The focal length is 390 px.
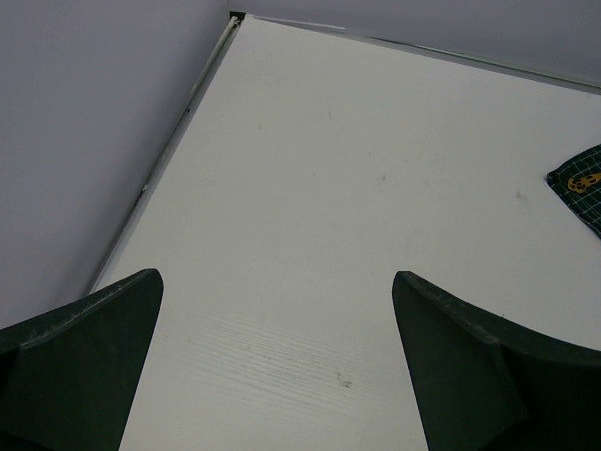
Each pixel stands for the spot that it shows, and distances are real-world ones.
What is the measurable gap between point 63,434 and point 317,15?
29.70 inches

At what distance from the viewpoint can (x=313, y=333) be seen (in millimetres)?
427

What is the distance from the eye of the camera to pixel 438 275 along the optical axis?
47.2 cm

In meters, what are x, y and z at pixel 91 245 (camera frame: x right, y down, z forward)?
(-0.249, 0.024, 0.457)

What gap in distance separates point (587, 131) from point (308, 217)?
0.47m

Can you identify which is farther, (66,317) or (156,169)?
(156,169)

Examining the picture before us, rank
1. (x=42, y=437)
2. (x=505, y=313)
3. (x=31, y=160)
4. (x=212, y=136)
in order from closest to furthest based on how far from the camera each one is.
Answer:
(x=42, y=437) < (x=31, y=160) < (x=505, y=313) < (x=212, y=136)

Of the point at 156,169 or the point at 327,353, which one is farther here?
the point at 156,169

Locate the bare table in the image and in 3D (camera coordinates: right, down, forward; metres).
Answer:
(356, 186), at (0.075, -0.052, 0.528)

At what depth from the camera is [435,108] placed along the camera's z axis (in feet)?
2.00

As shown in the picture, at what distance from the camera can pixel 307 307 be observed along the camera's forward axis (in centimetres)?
44.1

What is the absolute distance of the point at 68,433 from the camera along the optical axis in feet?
0.28

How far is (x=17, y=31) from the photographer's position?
0.30 meters

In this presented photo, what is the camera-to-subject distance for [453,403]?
0.10 meters

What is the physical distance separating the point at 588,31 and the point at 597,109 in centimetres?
12.2

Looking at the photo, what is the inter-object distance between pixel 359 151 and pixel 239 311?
281mm

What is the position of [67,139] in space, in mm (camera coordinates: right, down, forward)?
(-230, -85, 378)

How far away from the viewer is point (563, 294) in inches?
18.56
